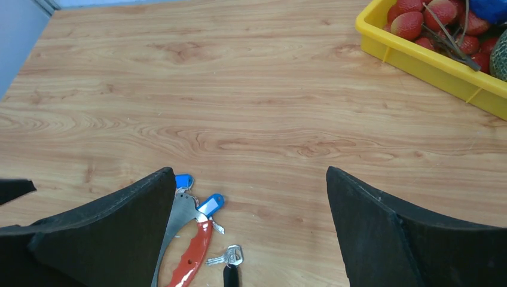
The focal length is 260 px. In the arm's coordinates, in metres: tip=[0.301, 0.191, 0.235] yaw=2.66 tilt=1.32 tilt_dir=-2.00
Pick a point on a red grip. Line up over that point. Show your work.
Red grip: at (192, 257)
Going straight down, the gripper lands at: (284, 223)
Gap right in the image ≈ -0.125 m
Gap up in the image ≈ -0.042 m
Image right, in the arm's axes = (cos(yaw), sin(yaw)) = (cos(2.66), sin(2.66)) = (-0.886, 0.463)
Image up, in the arm's axes = (-sin(yaw), cos(yaw)) = (-0.463, -0.886)
Move = gap right × image right + gap up × image up = -0.125 × (-0.886, 0.463) + (-0.042) × (-0.463, -0.886) = (0.130, -0.021) m
New position = tip + move = (0.301, 0.191) + (0.130, -0.021) = (0.431, 0.170) m
Length of the move = √(0.130² + (-0.021)²) = 0.132 m
Lined up before the move (within 0.02 m)? 0.132 ≥ 0.02, so no
